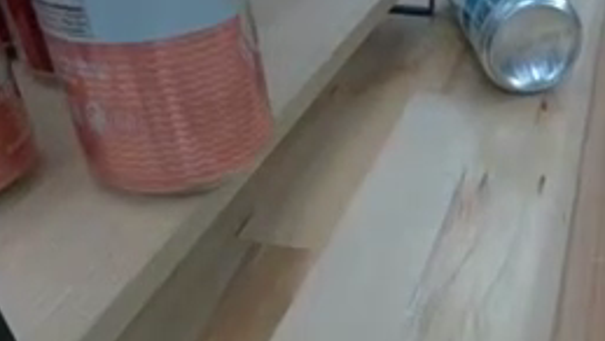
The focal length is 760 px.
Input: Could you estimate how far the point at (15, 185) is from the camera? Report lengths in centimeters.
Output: Approximately 29.5 cm.
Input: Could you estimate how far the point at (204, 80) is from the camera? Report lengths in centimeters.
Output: 25.4 cm or so.
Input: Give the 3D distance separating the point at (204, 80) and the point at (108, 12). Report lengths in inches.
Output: About 1.5 in.
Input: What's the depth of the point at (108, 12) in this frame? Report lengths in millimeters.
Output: Roughly 226 mm from the viewpoint.
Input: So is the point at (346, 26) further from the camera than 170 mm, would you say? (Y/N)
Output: Y
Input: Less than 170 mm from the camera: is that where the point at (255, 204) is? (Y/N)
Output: N
